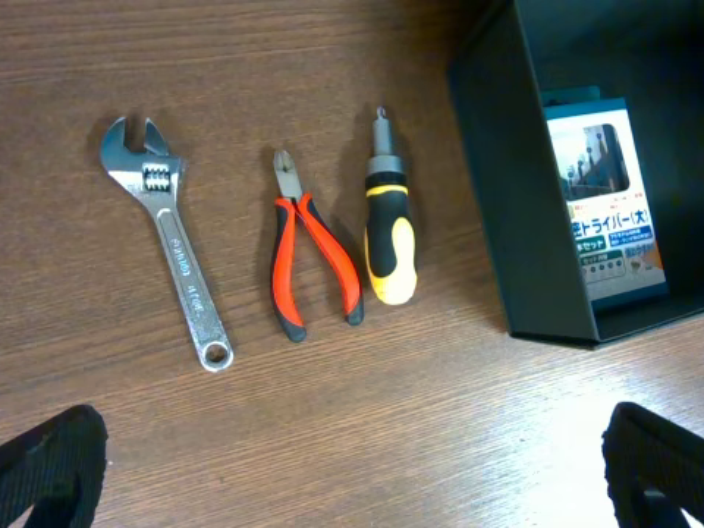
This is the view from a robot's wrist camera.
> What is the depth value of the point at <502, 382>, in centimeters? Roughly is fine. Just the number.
30
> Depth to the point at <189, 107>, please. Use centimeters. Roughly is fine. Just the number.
28
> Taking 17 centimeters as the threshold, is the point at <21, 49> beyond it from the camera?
Yes.
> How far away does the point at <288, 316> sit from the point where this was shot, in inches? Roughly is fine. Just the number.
11
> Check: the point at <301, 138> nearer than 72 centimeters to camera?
Yes.
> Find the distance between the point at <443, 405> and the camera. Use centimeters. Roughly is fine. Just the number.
30
